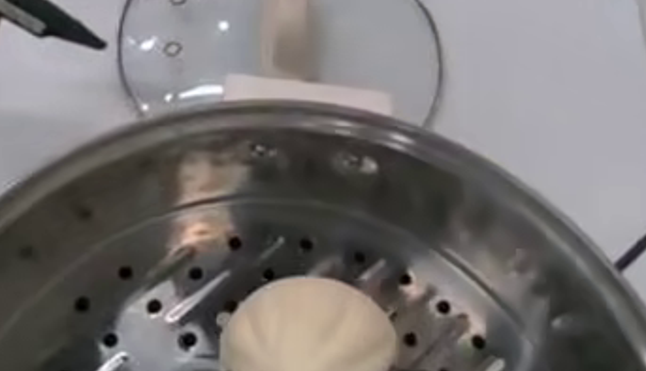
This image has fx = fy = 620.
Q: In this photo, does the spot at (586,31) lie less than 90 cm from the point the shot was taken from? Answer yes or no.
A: yes
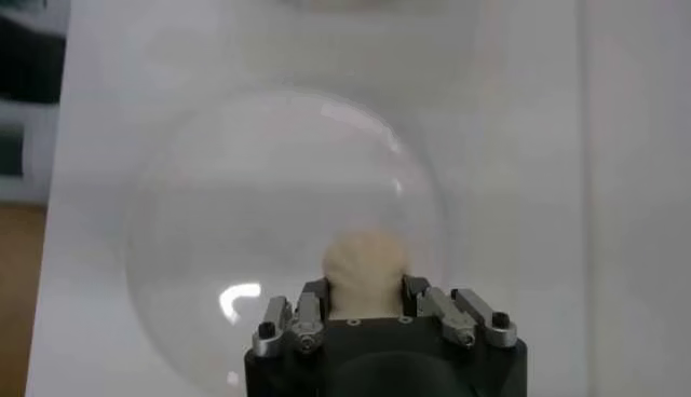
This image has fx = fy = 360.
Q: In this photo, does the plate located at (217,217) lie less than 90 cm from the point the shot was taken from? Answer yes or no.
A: yes
